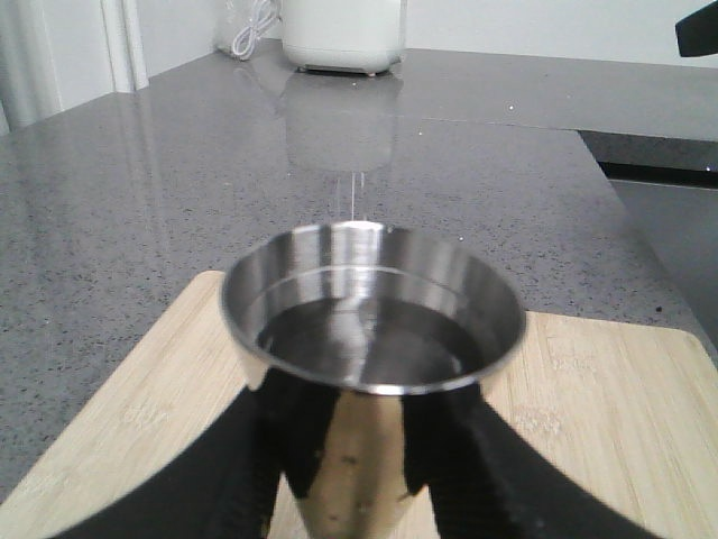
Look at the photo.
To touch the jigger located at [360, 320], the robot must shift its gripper 0.1 centimeters to the right, 1.7 centimeters up and 0.4 centimeters forward.
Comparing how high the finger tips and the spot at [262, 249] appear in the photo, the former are lower.
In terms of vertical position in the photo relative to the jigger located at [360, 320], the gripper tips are further down.
